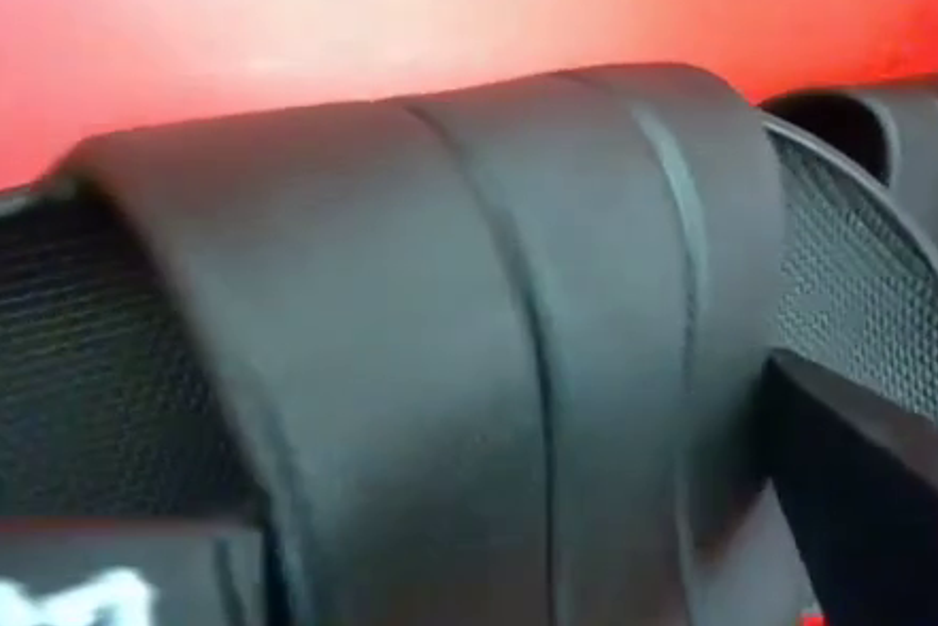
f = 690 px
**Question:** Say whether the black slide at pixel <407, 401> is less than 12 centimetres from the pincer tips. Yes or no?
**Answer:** yes

